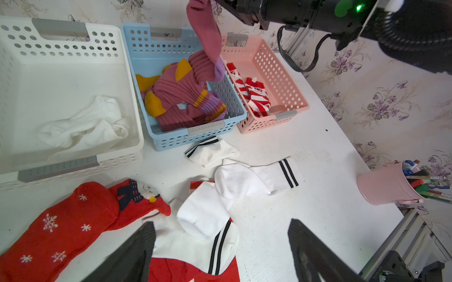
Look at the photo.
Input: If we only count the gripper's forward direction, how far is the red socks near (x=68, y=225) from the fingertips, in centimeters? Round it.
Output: ~9 centimeters
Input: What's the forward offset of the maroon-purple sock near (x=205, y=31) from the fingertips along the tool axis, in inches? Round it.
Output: ~11 inches
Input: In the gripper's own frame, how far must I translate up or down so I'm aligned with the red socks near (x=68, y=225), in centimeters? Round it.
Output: down: 12 centimeters
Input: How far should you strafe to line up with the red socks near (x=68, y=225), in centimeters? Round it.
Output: left: 22 centimeters
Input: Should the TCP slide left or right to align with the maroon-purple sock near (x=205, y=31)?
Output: left
